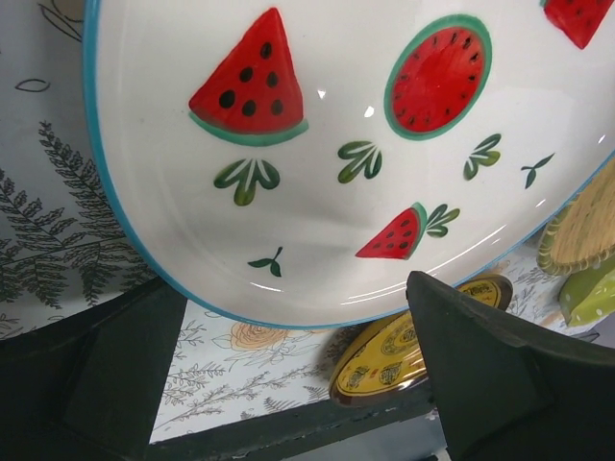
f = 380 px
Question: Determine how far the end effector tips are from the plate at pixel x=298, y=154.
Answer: 5.2 cm

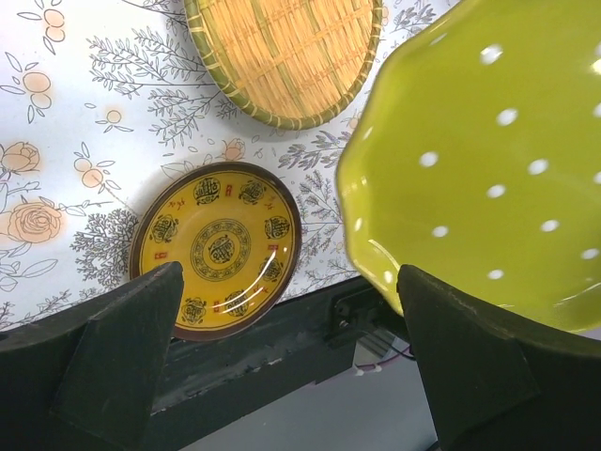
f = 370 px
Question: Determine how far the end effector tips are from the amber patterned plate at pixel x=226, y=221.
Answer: 16.5 cm

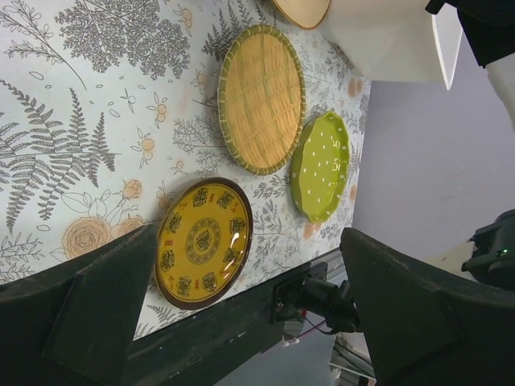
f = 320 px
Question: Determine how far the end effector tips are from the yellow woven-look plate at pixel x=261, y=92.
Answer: 29.1 cm

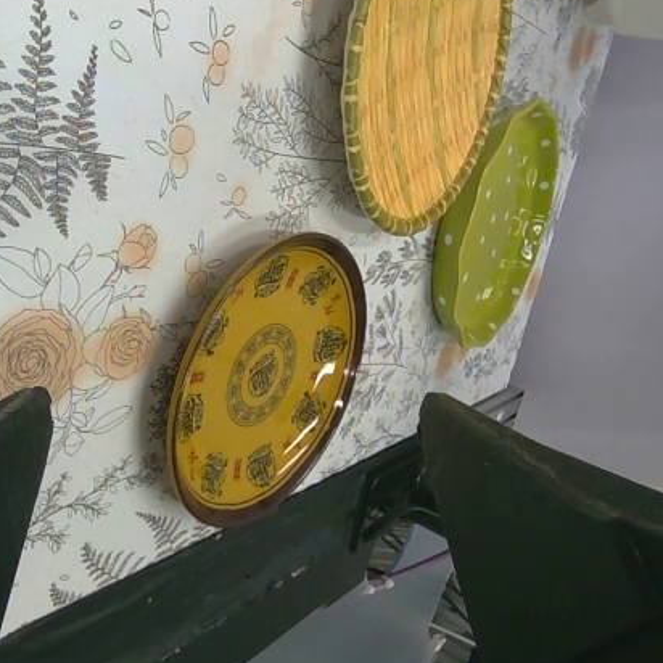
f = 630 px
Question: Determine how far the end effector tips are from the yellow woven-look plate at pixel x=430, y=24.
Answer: 27.7 cm

